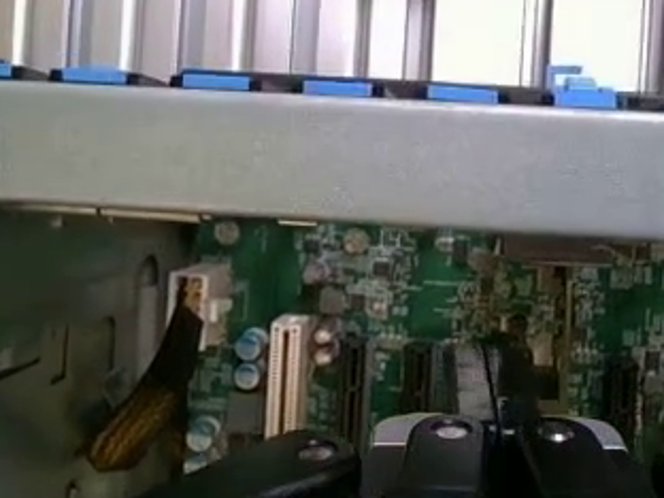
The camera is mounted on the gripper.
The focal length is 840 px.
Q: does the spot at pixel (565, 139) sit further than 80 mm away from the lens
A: Yep.
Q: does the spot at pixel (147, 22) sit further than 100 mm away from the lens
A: Yep.
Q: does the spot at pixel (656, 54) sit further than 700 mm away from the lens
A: Nope.
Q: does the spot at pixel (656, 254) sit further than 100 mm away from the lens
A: Yep.
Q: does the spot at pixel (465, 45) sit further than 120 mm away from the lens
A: Yep.
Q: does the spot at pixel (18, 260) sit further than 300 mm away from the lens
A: Nope.
